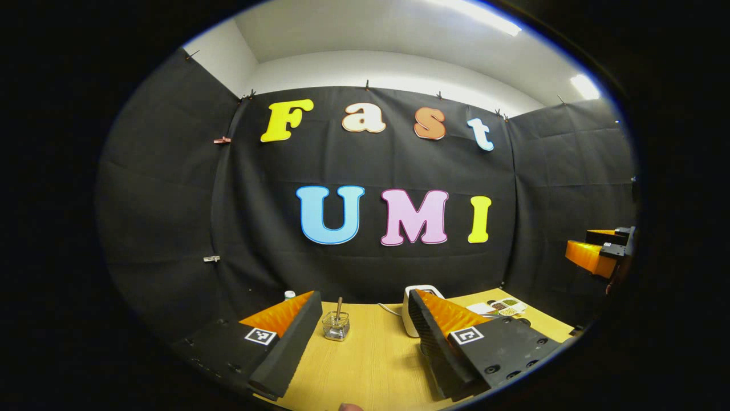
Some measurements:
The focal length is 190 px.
Seen from the camera, pixel (x=516, y=244) lies at a depth of 36.8 inches.
Along the camera's viewing axis, pixel (x=371, y=160) is 35.7 inches out.
In this photo, of pixel (x=377, y=80) and pixel (x=388, y=320), the more distant one is pixel (x=377, y=80).
Pixel (x=227, y=302) sits 25.7 inches from the camera.
Pixel (x=277, y=319) has a depth from the camera of 3.3 inches.
Pixel (x=246, y=115) appears at a camera distance of 31.8 inches.
